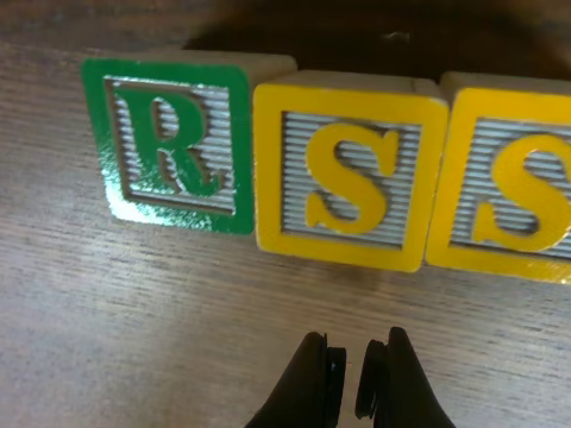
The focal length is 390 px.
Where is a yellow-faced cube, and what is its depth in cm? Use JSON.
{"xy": [350, 128], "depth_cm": 6.1}
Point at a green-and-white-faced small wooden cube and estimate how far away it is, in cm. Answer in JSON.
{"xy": [168, 100], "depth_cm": 6.5}
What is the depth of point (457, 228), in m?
0.065
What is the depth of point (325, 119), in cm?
6.2
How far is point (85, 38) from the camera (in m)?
0.094
